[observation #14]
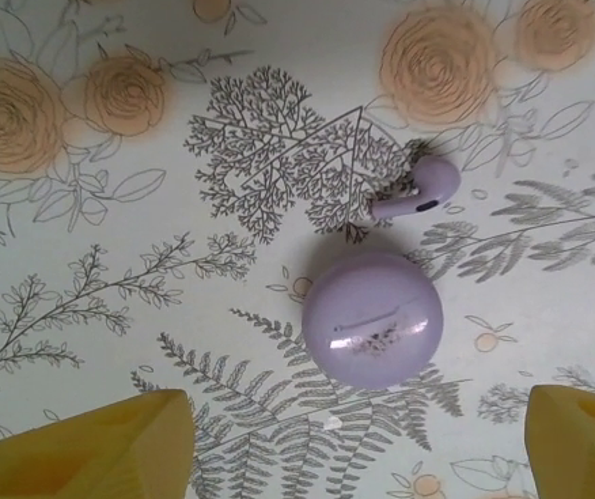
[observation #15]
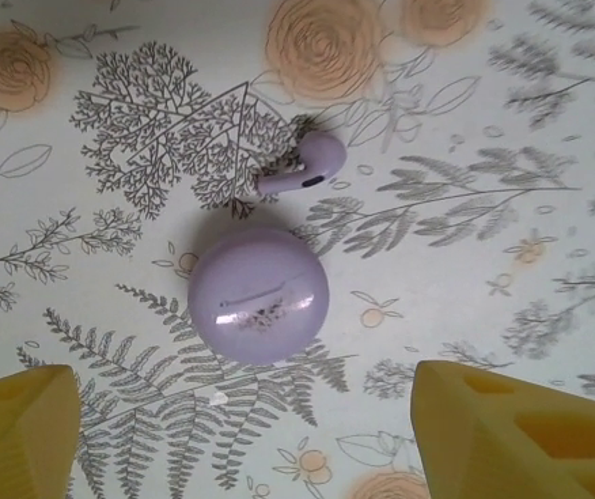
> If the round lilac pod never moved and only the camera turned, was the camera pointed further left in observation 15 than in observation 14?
no
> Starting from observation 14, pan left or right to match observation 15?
right
